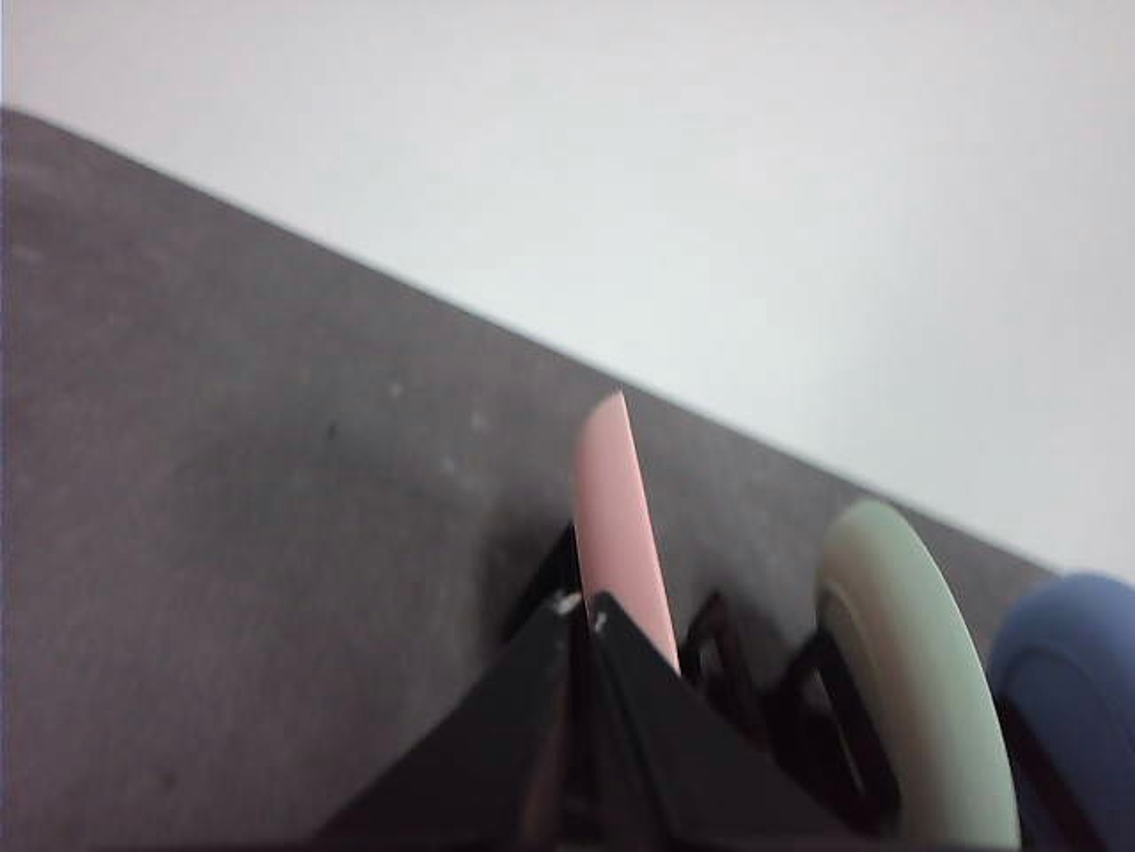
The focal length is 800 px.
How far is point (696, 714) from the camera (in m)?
0.086
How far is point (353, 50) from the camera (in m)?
0.622
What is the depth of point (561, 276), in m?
0.722
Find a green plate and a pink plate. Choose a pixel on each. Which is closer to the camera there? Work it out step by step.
Green plate: pixel (914, 675), depth ≈ 32.0 cm
Pink plate: pixel (621, 535), depth ≈ 27.7 cm
Depths: 27.7 < 32.0
Answer: pink plate
